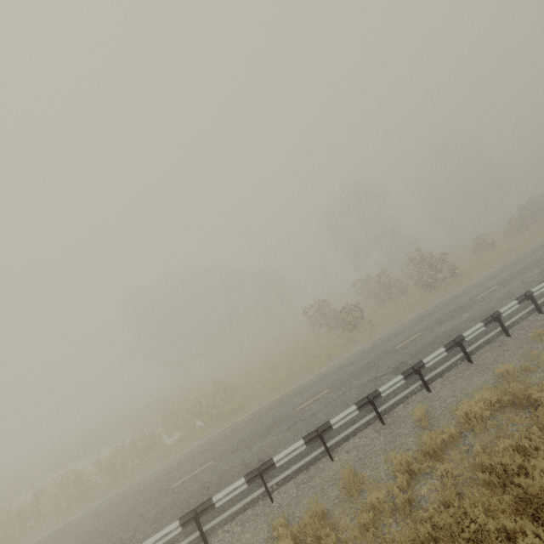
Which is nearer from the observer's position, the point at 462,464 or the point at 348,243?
the point at 462,464

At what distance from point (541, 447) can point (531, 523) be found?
1.78 metres

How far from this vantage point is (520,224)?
27922 mm

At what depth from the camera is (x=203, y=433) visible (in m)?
16.0

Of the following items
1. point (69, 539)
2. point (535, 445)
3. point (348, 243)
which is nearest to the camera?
point (535, 445)

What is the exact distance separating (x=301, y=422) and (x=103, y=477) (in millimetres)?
13367

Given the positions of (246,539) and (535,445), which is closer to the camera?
(535,445)

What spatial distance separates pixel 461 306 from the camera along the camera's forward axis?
15.2 m

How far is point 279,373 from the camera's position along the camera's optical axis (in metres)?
21.1

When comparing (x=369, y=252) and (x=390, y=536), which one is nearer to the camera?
(x=390, y=536)

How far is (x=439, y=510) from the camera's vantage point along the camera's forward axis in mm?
5426

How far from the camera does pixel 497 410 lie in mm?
7062

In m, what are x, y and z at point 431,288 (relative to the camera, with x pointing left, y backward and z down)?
(-13.25, -22.61, 1.38)

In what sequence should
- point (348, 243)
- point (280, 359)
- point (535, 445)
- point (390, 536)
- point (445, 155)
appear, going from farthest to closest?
point (445, 155), point (348, 243), point (280, 359), point (535, 445), point (390, 536)

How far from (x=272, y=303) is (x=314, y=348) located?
81.6ft

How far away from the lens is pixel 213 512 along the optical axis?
27.2 ft

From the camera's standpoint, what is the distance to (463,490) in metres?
5.59
